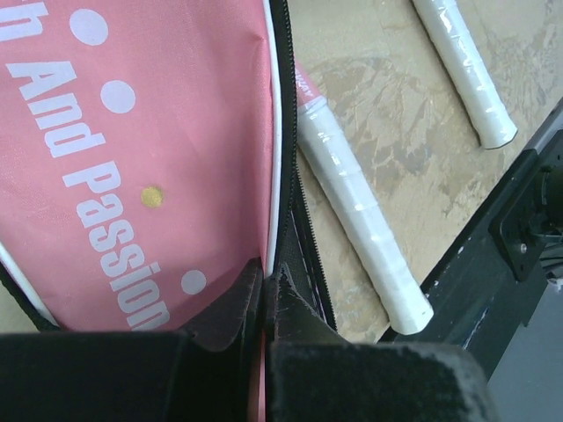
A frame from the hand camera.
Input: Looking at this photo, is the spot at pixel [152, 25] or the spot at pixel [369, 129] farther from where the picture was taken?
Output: spot at pixel [369, 129]
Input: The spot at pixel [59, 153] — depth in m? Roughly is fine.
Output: 0.13
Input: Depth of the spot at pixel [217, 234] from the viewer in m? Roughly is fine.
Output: 0.15
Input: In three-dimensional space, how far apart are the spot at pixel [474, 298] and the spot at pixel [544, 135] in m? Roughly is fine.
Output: 0.23
